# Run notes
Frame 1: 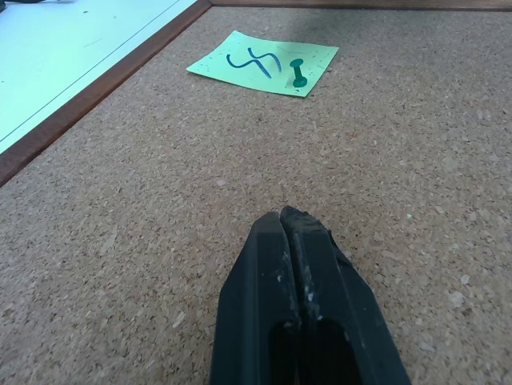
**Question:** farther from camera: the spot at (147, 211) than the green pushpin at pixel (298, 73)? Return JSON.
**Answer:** {"estimate": false}

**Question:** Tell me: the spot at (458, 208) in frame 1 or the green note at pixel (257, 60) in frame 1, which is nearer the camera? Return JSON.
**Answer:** {"estimate": "spot at (458, 208) in frame 1"}

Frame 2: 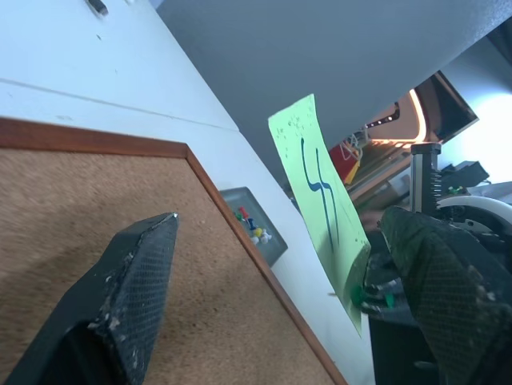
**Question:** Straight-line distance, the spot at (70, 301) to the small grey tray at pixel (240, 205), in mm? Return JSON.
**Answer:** {"estimate_mm": 323}

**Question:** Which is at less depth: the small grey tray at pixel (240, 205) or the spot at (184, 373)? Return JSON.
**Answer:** {"estimate": "spot at (184, 373)"}

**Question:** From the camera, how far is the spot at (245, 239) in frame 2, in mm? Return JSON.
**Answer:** {"estimate_mm": 299}

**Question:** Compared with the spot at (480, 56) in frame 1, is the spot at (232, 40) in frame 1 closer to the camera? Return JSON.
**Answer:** {"estimate": false}

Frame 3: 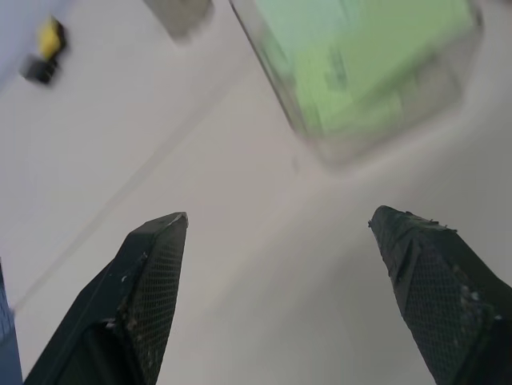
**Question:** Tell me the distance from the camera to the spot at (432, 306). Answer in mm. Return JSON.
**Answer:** {"estimate_mm": 71}

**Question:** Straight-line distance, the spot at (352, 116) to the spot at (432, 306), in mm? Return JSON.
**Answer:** {"estimate_mm": 169}

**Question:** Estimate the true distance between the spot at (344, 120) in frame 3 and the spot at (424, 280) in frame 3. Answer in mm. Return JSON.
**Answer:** {"estimate_mm": 165}

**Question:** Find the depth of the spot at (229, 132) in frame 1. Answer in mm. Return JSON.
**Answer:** {"estimate_mm": 142}

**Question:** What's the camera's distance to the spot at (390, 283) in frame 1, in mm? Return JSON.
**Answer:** {"estimate_mm": 89}

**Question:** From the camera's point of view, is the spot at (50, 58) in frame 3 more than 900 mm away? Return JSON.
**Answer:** {"estimate": false}

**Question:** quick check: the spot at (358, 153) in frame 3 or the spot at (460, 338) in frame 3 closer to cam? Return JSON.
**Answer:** {"estimate": "spot at (460, 338) in frame 3"}

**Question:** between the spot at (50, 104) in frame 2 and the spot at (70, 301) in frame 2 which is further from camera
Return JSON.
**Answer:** {"estimate": "spot at (50, 104) in frame 2"}

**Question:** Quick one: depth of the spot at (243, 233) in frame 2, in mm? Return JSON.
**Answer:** {"estimate_mm": 304}

